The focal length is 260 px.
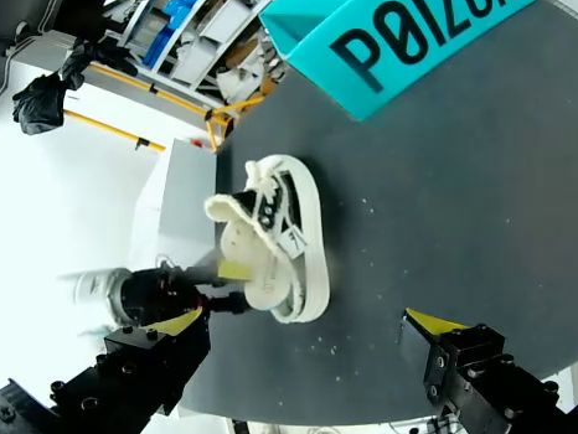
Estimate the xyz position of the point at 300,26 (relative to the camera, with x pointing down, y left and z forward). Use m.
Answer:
(-0.400, -0.017, 0.445)

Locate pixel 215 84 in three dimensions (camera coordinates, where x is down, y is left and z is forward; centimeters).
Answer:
(-139.3, 79.8, 245.1)

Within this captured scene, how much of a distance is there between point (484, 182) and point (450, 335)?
8.64 inches

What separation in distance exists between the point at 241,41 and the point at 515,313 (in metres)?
2.710

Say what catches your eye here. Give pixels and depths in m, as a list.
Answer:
- shoe (275, 239): 0.309 m
- shoebox (417, 22): 0.221 m

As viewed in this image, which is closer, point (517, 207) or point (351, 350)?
point (517, 207)

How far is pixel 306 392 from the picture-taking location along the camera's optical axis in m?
0.301

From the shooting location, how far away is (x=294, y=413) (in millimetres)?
304

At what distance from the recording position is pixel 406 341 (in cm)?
9.4

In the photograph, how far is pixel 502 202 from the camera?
19.3cm

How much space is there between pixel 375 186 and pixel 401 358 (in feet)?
0.680

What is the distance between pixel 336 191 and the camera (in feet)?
1.179

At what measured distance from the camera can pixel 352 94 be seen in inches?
12.40

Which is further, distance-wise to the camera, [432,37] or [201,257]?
[201,257]

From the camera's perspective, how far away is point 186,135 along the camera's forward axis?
2228 millimetres

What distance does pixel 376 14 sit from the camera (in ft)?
0.705

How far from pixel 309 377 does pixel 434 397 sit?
289 millimetres

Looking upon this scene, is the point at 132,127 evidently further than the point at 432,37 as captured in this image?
Yes
